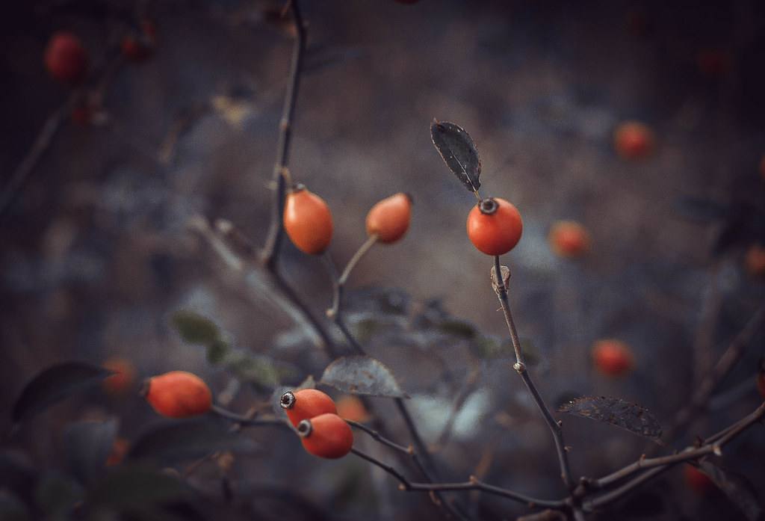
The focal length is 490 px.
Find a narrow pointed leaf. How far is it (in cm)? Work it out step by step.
Location: (188, 441)
Edges: (133, 444), (257, 444)
Span in pixels = 257 - 133 = 124 px
Actual span ~ 3.8 cm
Depth = focal length * actual span / span in pixels = 490 * 3.8 / 124 = 15.0 cm
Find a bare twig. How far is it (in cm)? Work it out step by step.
Location: (528, 378)
Edges: (496, 256), (571, 488)
Span in pixels = sqrt((571 - 496)**2 + (488 - 256)**2) = 244 px
Actual span ~ 6.1 cm
Depth = focal length * actual span / span in pixels = 490 * 6.1 / 244 = 12.2 cm
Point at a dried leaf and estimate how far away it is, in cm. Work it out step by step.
Location: (615, 415)
Edges: (562, 405), (661, 427)
Span in pixels = sqrt((661 - 562)**2 + (427 - 405)**2) = 101 px
Actual span ~ 2.6 cm
Depth = focal length * actual span / span in pixels = 490 * 2.6 / 101 = 12.6 cm
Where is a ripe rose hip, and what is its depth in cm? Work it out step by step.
Location: (178, 395)
Edges: (146, 389), (212, 400)
Span in pixels = sqrt((212 - 146)**2 + (400 - 389)**2) = 67 px
Actual span ~ 2.0 cm
Depth = focal length * actual span / span in pixels = 490 * 2.0 / 67 = 14.6 cm
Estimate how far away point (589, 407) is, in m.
0.13
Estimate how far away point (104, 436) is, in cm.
15.4
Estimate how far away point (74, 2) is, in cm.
18.3
